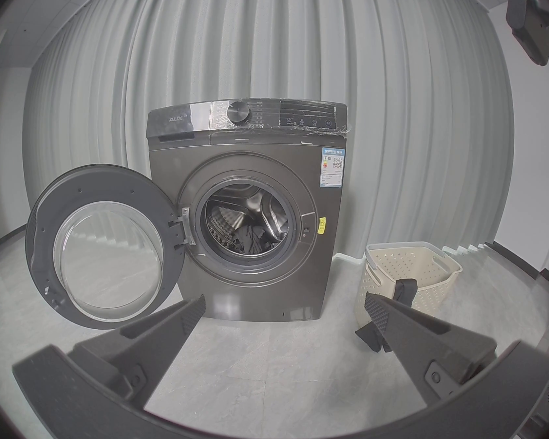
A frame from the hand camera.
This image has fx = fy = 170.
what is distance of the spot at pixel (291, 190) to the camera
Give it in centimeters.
Approximately 48.9 centimeters.
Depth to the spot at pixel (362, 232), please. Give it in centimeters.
Approximately 106.5 centimeters.
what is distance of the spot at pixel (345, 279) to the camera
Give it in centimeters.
Approximately 96.2 centimeters.
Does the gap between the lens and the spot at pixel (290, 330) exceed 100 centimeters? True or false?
False.
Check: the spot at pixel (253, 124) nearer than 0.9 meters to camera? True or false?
True.
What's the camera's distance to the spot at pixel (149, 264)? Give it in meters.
Approximately 0.397 meters.
